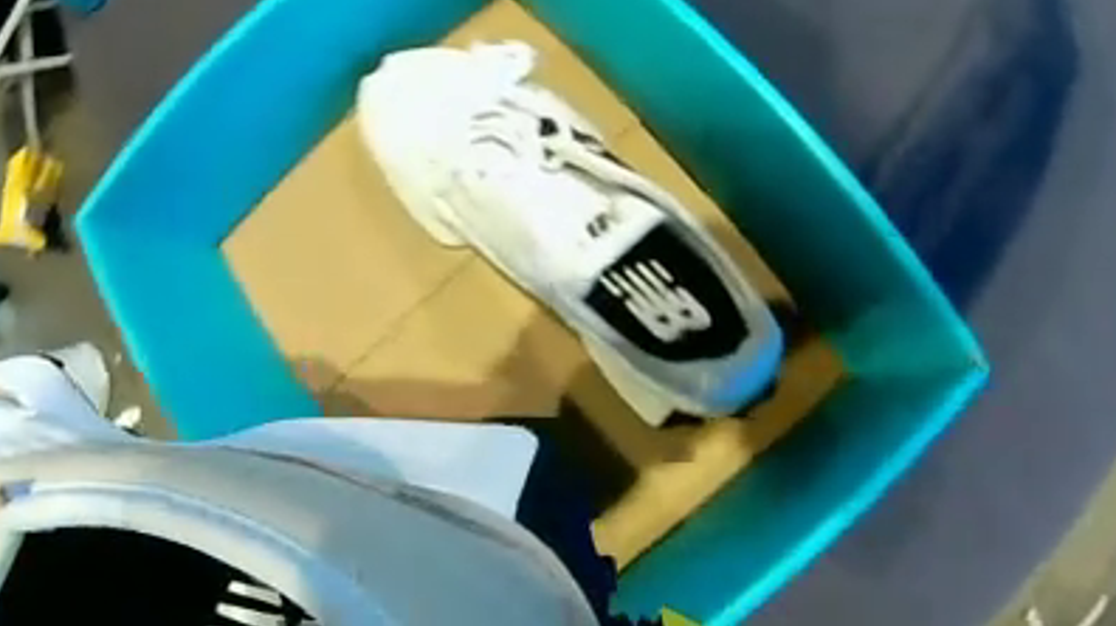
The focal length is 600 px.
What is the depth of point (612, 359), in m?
0.345
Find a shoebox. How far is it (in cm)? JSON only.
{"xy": [269, 280], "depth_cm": 35.5}
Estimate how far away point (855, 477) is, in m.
0.240
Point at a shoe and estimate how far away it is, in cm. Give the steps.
Location: (488, 159)
Endpoints: (517, 283), (632, 171)
Span in pixels = √((632 − 517)² + (283 − 171)²) = 161 px
Real span ≈ 7.4 cm
Distance = focal length × real span / span in pixels = 600 × 7.4 / 161 = 27.6 cm
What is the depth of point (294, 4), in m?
0.231
